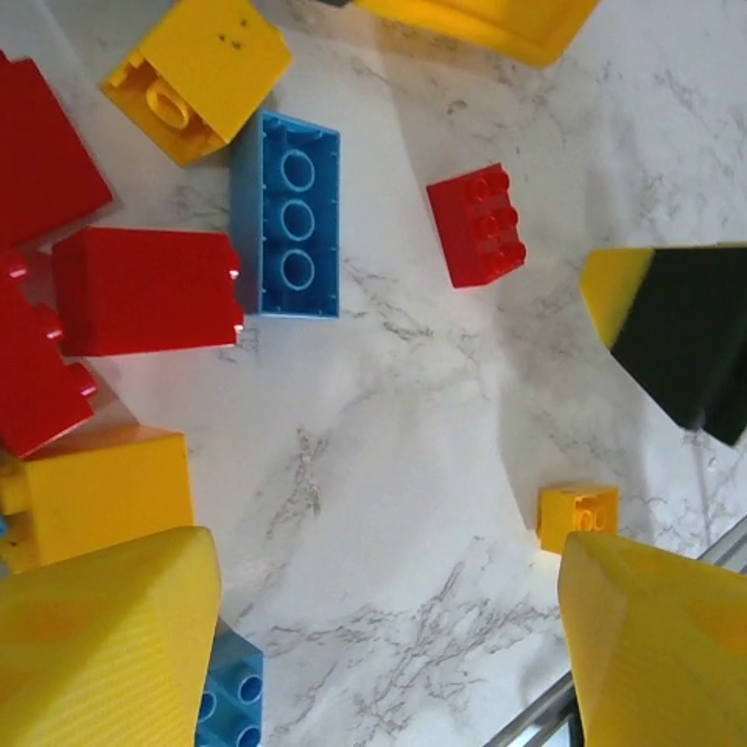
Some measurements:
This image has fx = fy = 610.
Is the yellow brick at <193, 81> to the left or right of the gripper in the image?
A: right
B: left
B
Choose right or left: where is the blue brick at <287, 159> relative to the gripper jaws in the photo?
A: right
B: left
B
